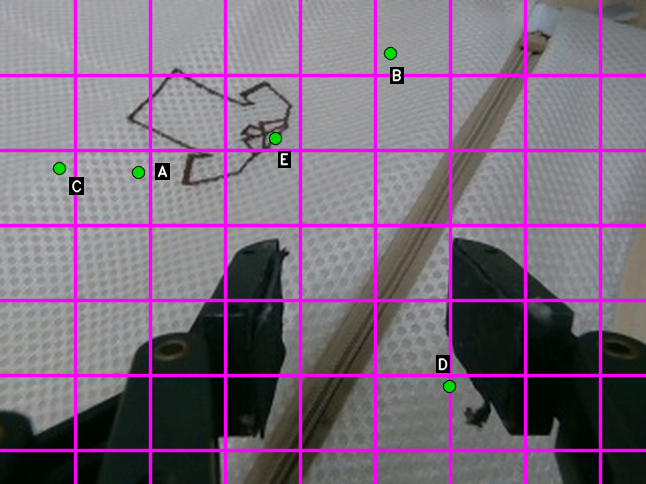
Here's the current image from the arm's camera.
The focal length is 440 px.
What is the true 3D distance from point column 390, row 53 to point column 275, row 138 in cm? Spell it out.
Eight centimetres.

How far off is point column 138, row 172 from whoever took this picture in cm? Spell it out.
Seventeen centimetres.

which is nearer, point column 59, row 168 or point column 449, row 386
Point column 449, row 386.

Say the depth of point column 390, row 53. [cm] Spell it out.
Twenty-two centimetres.

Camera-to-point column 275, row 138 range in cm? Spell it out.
Nineteen centimetres.

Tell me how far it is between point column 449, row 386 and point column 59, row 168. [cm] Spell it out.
Sixteen centimetres.

